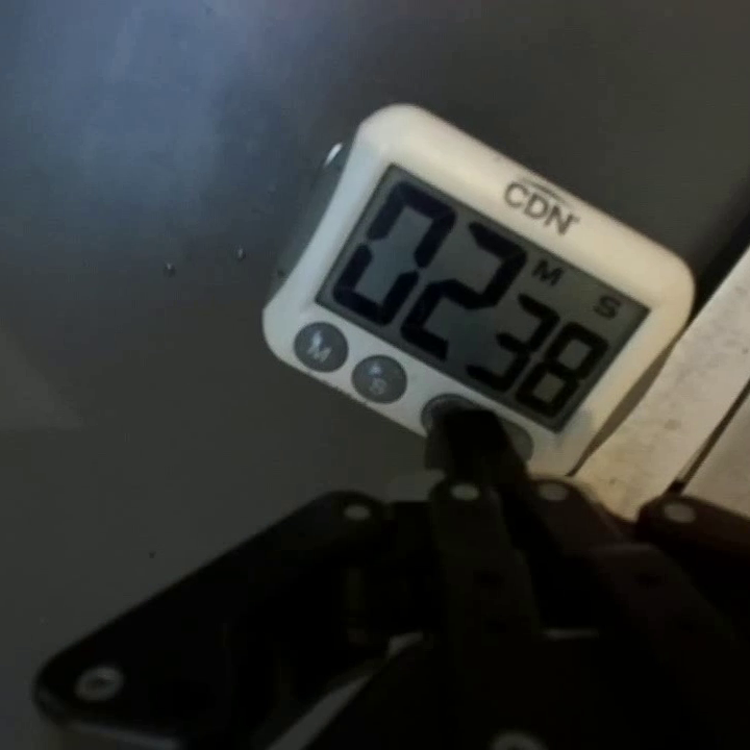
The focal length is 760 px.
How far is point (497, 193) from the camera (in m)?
0.15
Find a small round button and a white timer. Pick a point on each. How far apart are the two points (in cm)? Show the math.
Small round button: pixel (377, 376), depth: about 16.9 cm
White timer: pixel (469, 293), depth: about 16.3 cm
Offset across the image: about 2.6 cm
Depth offset = 16.9 - 16.3 = 0.6 cm
Straight-line distance = sqrt(offset across the image^2 + depth offset^2) = sqrt(2.6^2 + 0.6^2) = 2.7 cm
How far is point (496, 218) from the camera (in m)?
0.16
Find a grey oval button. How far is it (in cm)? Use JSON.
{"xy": [446, 402], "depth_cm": 16.8}
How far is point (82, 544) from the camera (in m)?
0.23
